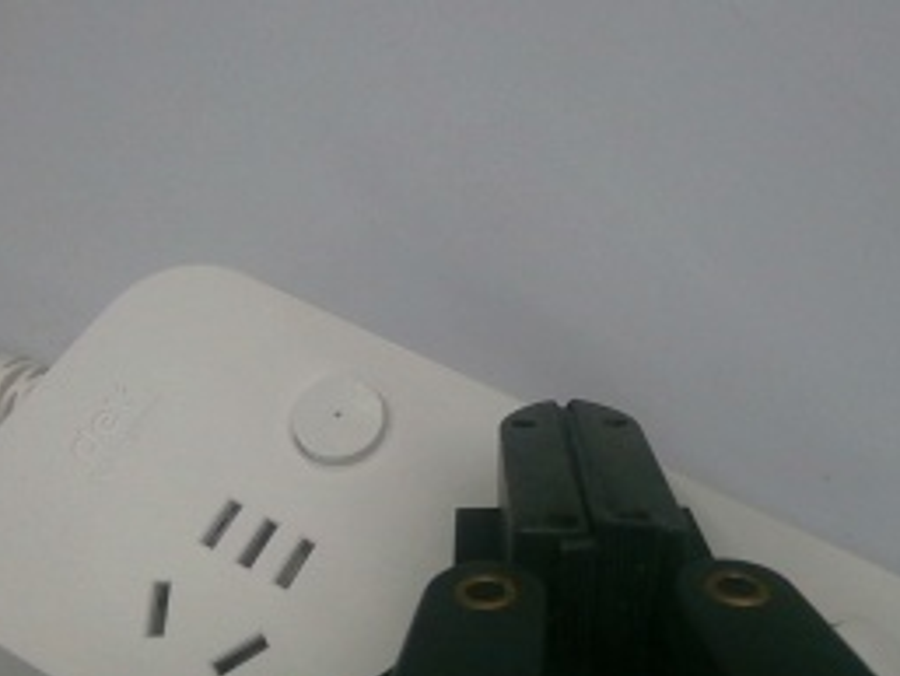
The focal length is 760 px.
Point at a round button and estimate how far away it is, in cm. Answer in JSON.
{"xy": [337, 422], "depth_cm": 11.7}
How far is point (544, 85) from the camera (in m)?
0.20
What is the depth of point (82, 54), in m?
0.20
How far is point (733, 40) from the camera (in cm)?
20.7
